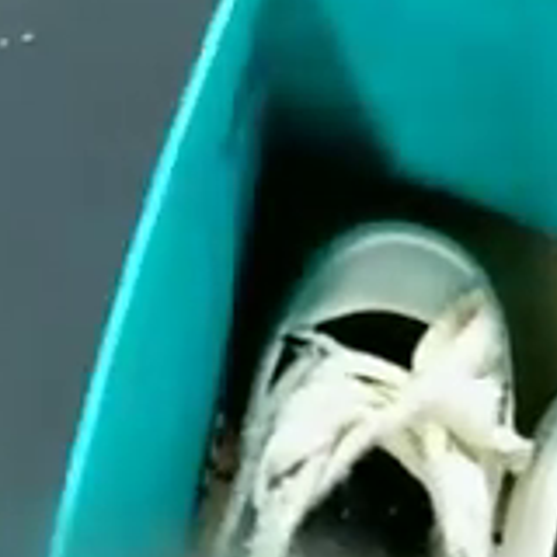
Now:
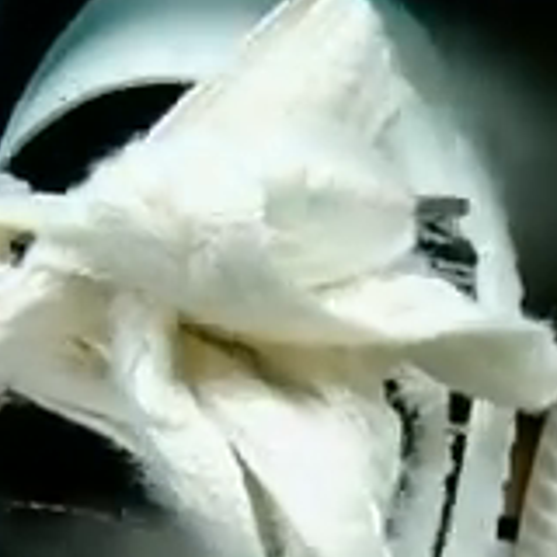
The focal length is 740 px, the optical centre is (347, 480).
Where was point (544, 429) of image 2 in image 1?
[517, 481]
